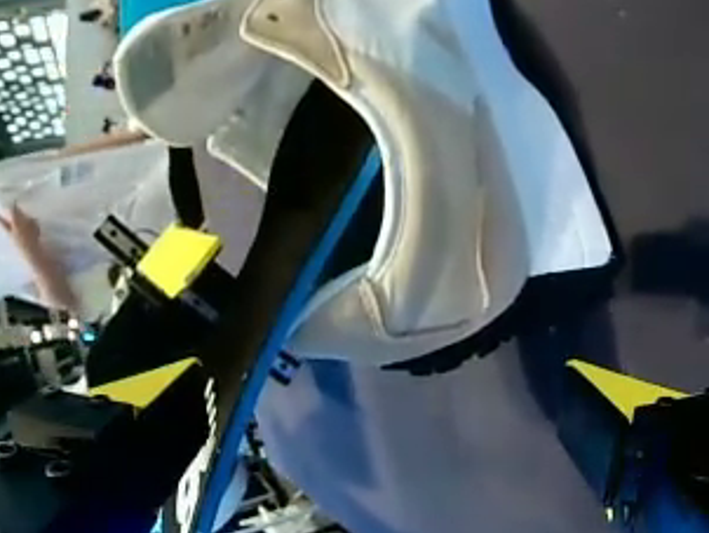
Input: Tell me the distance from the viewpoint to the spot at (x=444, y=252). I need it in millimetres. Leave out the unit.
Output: 155
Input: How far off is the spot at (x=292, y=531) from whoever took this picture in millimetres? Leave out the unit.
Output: 3513
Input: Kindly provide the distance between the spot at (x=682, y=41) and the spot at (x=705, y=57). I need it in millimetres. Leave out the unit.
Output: 10
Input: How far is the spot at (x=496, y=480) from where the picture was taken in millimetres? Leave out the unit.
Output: 273
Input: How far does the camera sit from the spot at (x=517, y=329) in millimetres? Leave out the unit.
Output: 231
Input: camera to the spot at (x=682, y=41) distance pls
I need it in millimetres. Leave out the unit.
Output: 123
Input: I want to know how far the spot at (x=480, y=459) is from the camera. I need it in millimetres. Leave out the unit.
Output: 283
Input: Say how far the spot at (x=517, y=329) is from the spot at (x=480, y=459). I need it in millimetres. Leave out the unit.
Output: 103
